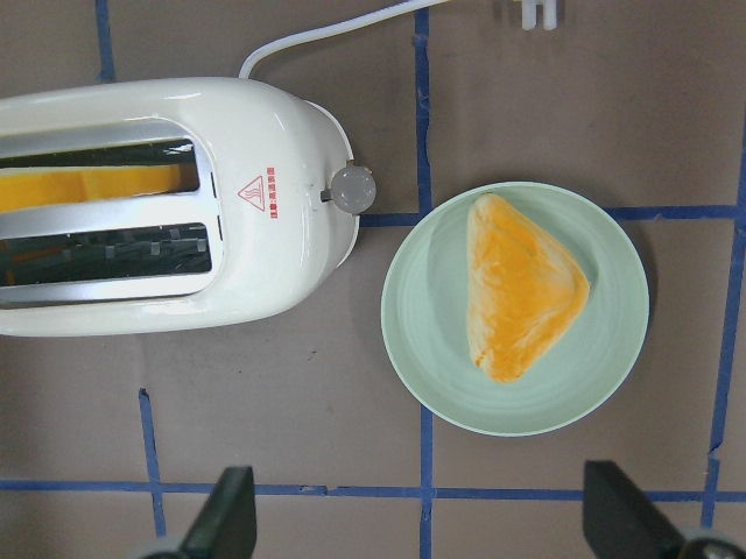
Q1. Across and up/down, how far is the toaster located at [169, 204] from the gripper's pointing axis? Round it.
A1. 12 cm to the left, 8 cm up.

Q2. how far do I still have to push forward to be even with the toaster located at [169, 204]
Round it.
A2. 12 cm.

